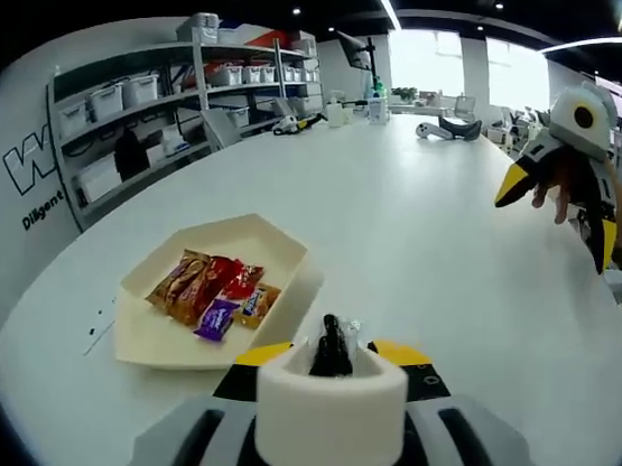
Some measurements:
What's the depth of the shallow cream tray @ [276, 240] in this frame?
=> 0.240 m
Along the viewing direction, how far away is the point at [484, 167]?
=> 0.424 m
what depth is the point at [309, 73] at
=> 3.521 m
What depth would a depth sensor at the camera report for the point at [209, 316]?
=> 0.175 m
What is the depth value of the point at [342, 225]?
=> 0.291 m
How long would a straight line from the point at [136, 222] to the shallow cream tray @ [276, 240] be?
=> 0.429 m
Which is further off, the point at [136, 222] or the point at [241, 229]?
=> The point at [136, 222]
